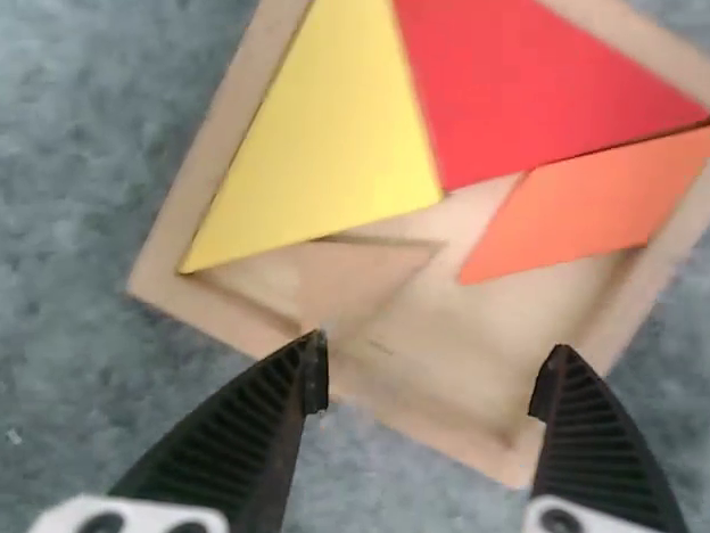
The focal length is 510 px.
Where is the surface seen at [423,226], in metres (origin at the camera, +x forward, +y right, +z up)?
(0.136, 0.018, 0.011)

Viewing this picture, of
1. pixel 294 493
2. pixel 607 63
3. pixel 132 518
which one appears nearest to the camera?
pixel 132 518

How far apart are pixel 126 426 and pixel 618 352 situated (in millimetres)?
138

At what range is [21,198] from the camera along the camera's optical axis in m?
0.138

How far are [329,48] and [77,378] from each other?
0.113m

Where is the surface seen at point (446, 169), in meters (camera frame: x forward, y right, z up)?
(0.126, 0.023, 0.024)

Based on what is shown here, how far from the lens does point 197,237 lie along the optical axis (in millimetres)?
133

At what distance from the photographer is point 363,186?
0.415ft

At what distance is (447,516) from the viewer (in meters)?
0.156

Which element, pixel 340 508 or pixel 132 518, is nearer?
pixel 132 518

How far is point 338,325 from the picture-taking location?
14.1cm

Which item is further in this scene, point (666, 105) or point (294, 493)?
point (294, 493)

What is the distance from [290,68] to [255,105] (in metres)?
0.012

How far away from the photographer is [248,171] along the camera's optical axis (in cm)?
12.8

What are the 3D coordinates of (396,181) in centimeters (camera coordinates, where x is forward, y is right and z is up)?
(12.6, 1.0, 2.1)

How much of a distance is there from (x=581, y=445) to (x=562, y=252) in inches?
2.25

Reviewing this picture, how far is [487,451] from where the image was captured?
143mm

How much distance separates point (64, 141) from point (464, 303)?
0.373 ft

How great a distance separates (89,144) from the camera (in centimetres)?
13.5

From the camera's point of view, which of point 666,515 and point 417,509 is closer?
point 666,515

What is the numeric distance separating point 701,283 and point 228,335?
0.428 ft

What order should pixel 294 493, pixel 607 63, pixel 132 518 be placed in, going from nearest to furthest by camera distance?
pixel 132 518 → pixel 607 63 → pixel 294 493

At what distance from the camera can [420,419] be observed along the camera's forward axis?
0.143 meters
